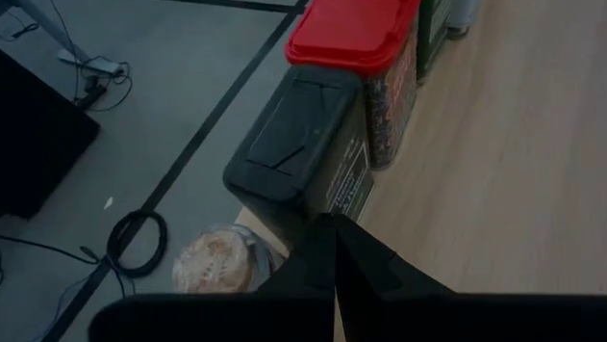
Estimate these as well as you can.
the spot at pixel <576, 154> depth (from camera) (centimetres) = 15.6
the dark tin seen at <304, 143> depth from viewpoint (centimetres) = 9.8
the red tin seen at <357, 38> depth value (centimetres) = 11.8
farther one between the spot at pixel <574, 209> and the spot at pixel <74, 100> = spot at pixel <74, 100>
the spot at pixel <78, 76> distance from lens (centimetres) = 209.4
